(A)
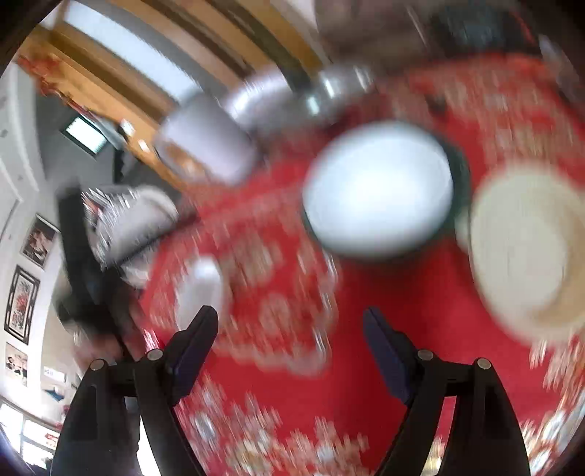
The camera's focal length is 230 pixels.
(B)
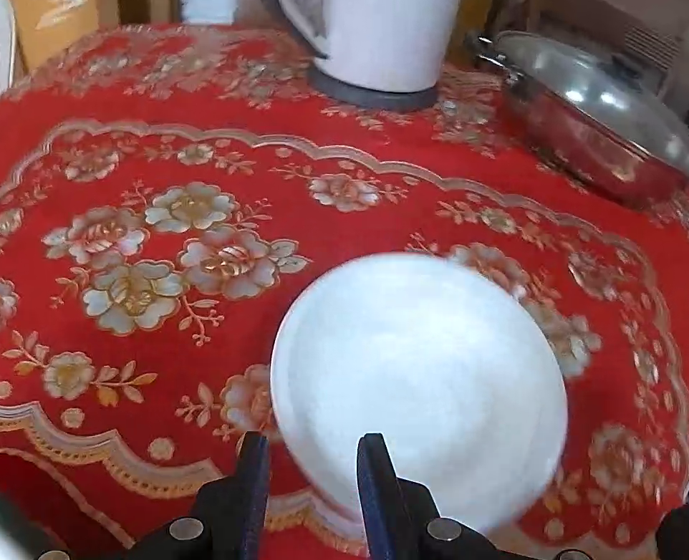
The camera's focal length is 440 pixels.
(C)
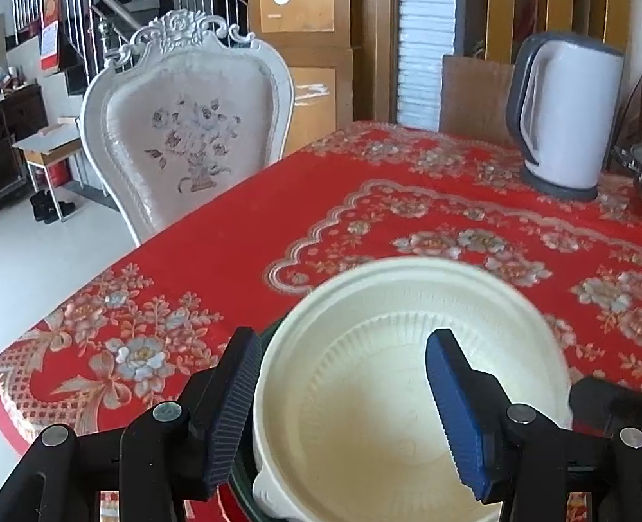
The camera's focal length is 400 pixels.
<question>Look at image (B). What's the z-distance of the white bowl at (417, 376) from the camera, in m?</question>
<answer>Approximately 0.214 metres</answer>
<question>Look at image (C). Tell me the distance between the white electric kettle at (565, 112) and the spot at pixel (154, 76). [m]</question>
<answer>Approximately 0.758 metres</answer>
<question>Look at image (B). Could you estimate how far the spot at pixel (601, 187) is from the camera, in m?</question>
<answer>Approximately 0.372 metres</answer>
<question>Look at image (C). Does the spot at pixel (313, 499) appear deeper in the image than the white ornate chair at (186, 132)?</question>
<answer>No</answer>
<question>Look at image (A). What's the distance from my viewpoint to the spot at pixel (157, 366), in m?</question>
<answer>Approximately 0.063 metres</answer>
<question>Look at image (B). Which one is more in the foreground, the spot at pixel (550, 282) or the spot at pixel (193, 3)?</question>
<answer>The spot at pixel (550, 282)</answer>
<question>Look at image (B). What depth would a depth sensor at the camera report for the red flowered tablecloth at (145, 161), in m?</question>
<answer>Approximately 0.311 metres</answer>
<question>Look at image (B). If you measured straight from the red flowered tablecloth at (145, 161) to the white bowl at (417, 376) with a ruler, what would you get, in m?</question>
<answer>Approximately 0.256 metres</answer>
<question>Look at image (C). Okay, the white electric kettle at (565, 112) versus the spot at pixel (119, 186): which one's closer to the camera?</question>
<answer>The white electric kettle at (565, 112)</answer>
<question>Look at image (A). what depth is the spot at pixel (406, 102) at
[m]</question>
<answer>Approximately 0.325 metres</answer>
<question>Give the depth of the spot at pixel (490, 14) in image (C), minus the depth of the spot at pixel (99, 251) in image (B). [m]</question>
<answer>0.634 metres</answer>
